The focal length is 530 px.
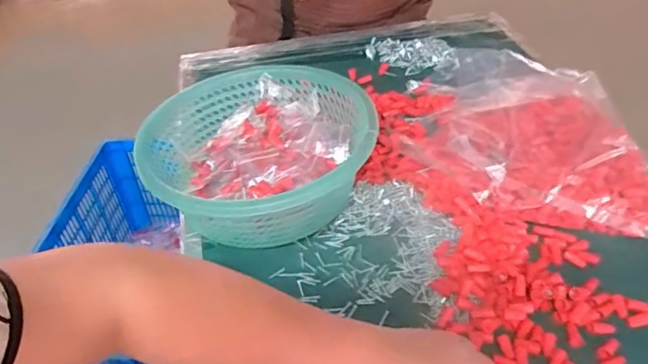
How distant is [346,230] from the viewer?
0.63m

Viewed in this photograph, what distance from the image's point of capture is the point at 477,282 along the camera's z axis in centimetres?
55.4

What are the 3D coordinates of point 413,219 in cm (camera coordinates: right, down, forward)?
(10.5, 4.5, 63.8)

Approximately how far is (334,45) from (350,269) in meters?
0.53

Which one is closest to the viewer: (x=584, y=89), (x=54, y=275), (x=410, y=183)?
(x=54, y=275)

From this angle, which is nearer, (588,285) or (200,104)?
(588,285)

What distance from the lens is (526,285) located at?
1.781 ft

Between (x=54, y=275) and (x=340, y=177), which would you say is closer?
(x=54, y=275)

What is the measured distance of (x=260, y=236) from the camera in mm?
571

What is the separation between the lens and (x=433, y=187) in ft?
2.19

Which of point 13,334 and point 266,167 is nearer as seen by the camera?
point 13,334

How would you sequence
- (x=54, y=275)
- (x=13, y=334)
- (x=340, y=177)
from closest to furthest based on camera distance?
(x=13, y=334) → (x=54, y=275) → (x=340, y=177)

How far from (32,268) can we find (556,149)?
0.60 m

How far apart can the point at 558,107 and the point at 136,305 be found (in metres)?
0.63

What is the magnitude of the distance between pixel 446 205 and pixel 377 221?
0.08m

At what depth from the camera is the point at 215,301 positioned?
0.36 m

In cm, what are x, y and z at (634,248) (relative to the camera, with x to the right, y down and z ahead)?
(33.8, 7.2, 60.2)

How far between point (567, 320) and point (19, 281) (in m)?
0.47

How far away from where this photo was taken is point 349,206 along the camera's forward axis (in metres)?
0.65

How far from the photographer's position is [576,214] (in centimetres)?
60.2

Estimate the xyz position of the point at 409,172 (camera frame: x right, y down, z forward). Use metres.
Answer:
(0.109, -0.012, 0.692)

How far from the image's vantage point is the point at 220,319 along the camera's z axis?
360mm

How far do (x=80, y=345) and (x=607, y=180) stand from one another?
22.14 inches
